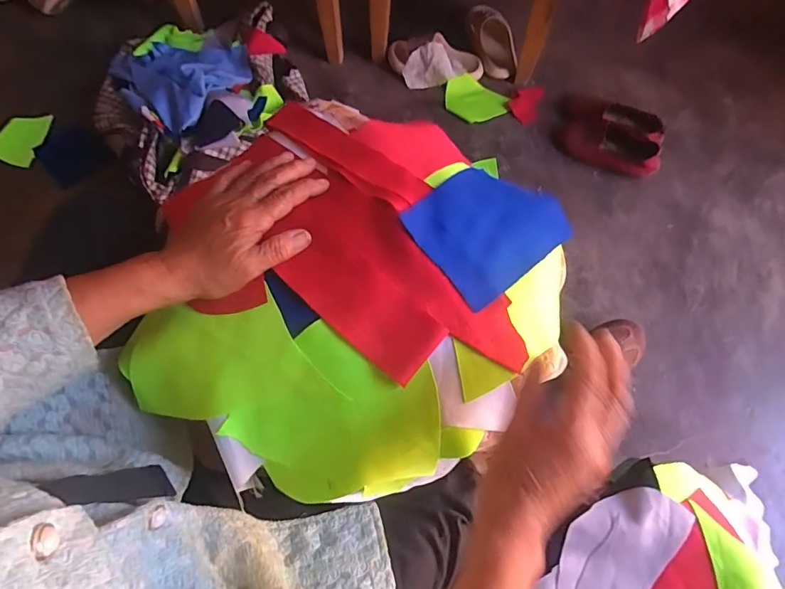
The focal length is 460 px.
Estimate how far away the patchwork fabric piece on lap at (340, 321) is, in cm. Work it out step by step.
Endpoints: (452, 140), (237, 490)
Physical size ≈ 36.4 cm
Size in the image = √((452 − 237)² + (490 − 140)²) = 411 px
Depth = focal length × physical size / size in the image = 460 × 36.4 / 411 = 40.7 cm
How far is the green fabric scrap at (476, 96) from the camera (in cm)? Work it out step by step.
Endpoints: (447, 81), (505, 114)
Physical size ≈ 15.9 cm
Size in the image = √((505 − 447)² + (114 − 81)²) = 67 px
Depth = focal length × physical size / size in the image = 460 × 15.9 / 67 = 109.2 cm
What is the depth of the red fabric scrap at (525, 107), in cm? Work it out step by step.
Endpoints: (525, 87), (525, 124)
Physical size ≈ 9.0 cm
Size in the image = 124 − 87 = 37 px
Depth = focal length × physical size / size in the image = 460 × 9.0 / 37 = 111.9 cm
